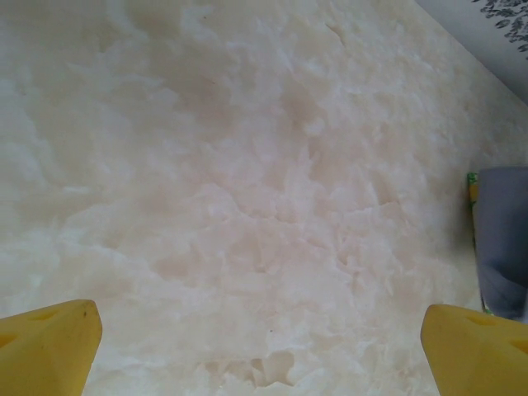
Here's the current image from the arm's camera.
Distance from the end of the fingers to the grey cloth seen at (501, 212), please. Measure in centimetres.
Answer:
36.5 centimeters
